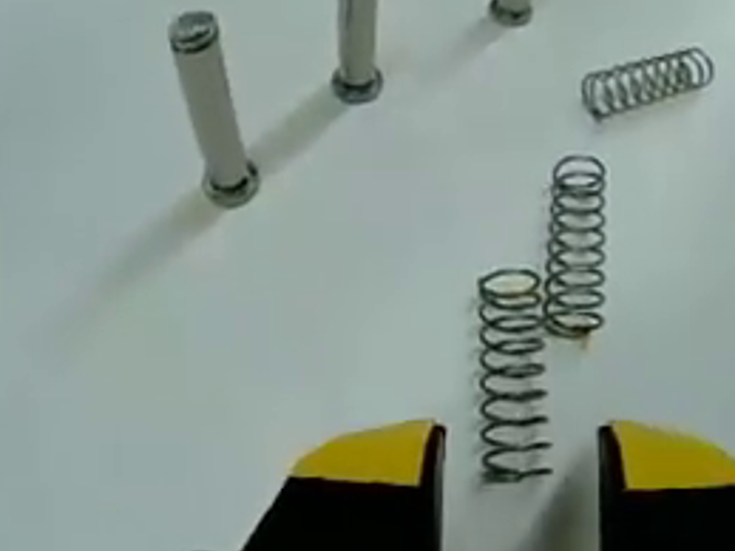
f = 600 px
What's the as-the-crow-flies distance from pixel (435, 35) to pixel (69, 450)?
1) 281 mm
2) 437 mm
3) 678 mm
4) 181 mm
4
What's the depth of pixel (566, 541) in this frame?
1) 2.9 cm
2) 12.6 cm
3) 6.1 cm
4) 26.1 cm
2
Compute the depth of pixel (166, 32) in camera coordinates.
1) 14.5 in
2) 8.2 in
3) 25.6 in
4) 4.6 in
2
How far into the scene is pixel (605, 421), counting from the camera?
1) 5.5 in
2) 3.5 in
1
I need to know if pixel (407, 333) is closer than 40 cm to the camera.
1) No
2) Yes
2
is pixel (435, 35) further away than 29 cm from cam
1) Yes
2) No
2
